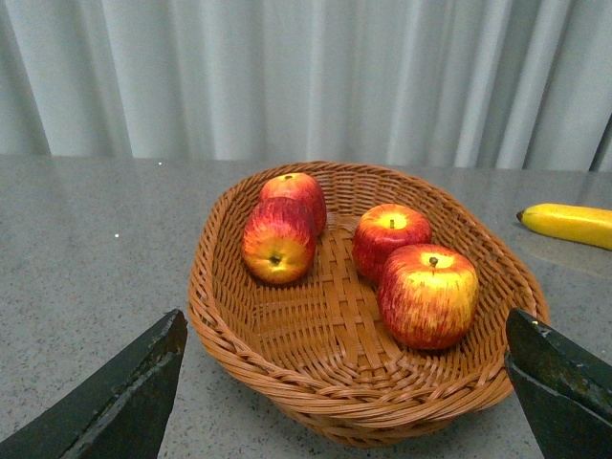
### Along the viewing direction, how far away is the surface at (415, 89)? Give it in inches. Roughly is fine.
around 24 in

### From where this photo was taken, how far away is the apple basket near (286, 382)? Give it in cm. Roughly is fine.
around 19 cm

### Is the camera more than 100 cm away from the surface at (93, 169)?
no

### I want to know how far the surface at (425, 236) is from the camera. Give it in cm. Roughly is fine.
around 31 cm

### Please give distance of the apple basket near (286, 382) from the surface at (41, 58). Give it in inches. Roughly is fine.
around 27 in

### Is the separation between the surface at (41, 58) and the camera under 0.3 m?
no

